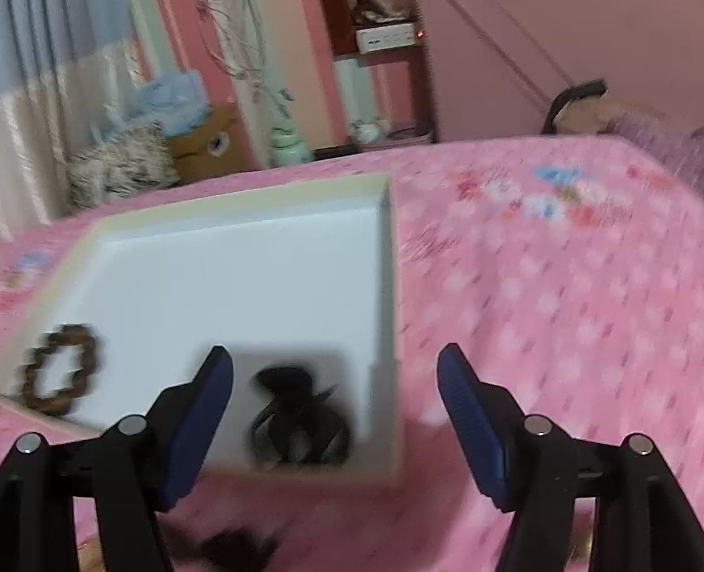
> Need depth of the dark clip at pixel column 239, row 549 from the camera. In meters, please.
0.140 meters
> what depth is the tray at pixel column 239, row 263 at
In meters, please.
0.304 meters
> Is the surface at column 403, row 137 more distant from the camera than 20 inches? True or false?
true
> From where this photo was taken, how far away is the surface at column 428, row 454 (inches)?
6.6 inches
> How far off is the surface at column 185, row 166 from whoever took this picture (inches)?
31.0 inches
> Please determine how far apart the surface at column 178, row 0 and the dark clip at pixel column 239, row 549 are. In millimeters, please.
1133 millimeters
